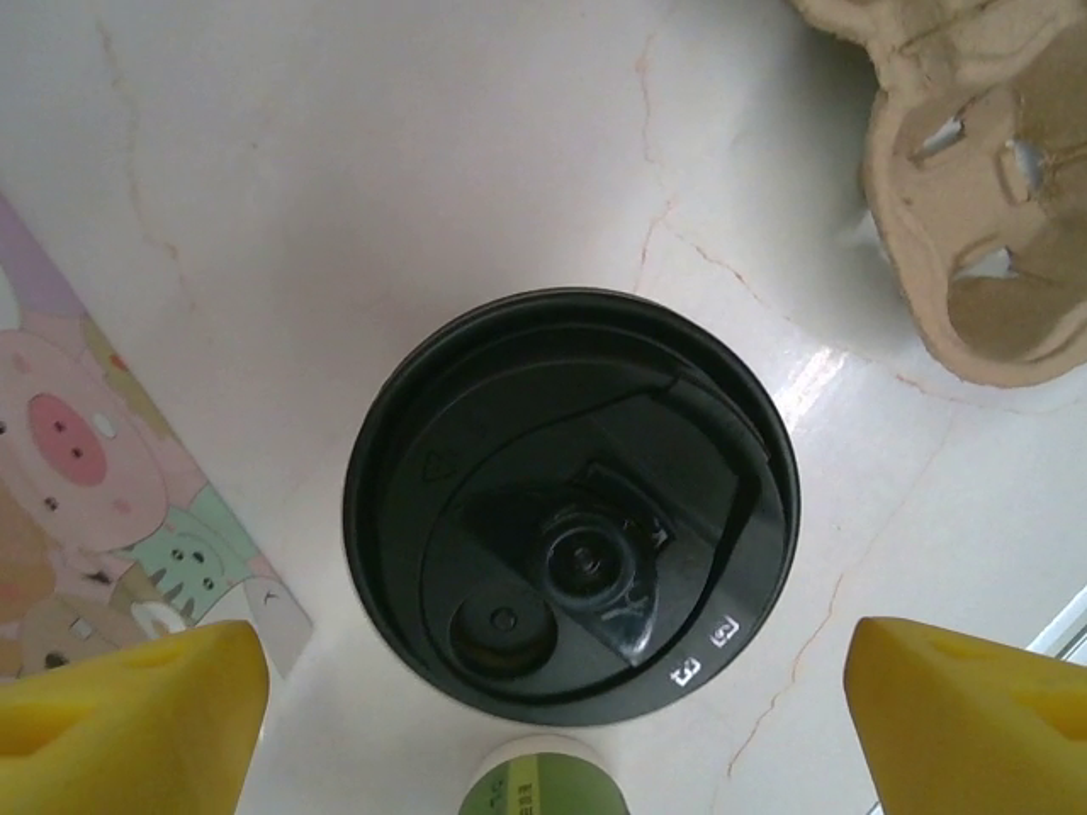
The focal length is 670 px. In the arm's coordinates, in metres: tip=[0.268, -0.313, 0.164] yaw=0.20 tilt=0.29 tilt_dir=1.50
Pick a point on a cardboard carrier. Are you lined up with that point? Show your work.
Cardboard carrier: pixel (977, 187)
Going straight down, the gripper lands at: (545, 586)
Error right in the image ≈ 0.159 m
Error up in the image ≈ 0.083 m
Image right, in the arm's axes = (cos(yaw), sin(yaw)) = (cos(0.20), sin(0.20)) = (0.980, 0.199)
Image up, in the arm's axes = (-sin(yaw), cos(yaw)) = (-0.199, 0.980)
Move = error right * image right + error up * image up = 0.159 * (0.980, 0.199) + 0.083 * (-0.199, 0.980) = (0.139, 0.113) m
New position = tip + move = (0.268, -0.313) + (0.139, 0.113) = (0.407, -0.200) m
Distance to move = sqrt(0.139^2 + 0.113^2) = 0.179 m
Lined up (within 0.02 m)? 0.179 >= 0.02, so no
